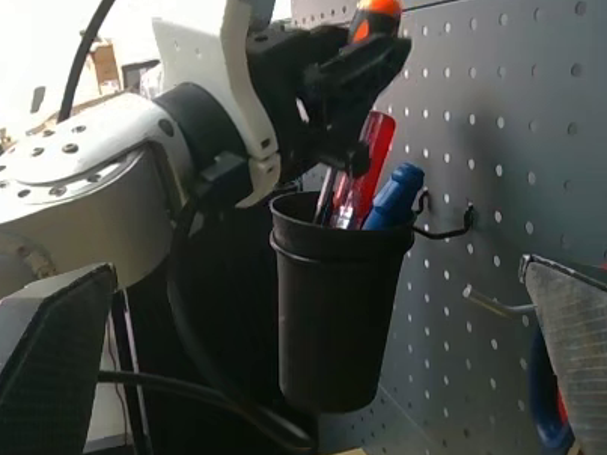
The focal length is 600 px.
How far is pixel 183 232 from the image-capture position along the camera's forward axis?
0.215 m

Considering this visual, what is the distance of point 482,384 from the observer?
0.349m

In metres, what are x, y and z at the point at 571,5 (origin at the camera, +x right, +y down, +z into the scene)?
(0.109, -0.091, 0.247)

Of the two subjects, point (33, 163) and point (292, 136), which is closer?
point (33, 163)

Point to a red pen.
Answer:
[378, 158]

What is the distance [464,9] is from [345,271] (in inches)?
6.01

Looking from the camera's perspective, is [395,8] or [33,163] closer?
[33,163]

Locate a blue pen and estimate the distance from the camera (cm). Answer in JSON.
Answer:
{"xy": [393, 192], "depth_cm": 31.9}

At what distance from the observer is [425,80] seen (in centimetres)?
36.3

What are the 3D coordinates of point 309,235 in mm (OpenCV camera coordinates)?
(3, 4, 308)

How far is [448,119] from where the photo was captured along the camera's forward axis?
1.139ft

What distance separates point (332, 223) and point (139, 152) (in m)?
0.166

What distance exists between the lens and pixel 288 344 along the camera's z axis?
0.339m

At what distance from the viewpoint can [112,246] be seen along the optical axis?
18.9cm

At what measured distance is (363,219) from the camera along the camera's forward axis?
0.338 metres

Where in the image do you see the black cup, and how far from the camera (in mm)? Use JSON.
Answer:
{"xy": [336, 306], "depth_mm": 315}

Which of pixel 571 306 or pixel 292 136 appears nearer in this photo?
pixel 571 306

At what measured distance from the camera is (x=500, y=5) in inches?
11.45

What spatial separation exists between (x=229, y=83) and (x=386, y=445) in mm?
397

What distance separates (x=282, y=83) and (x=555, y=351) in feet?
0.535
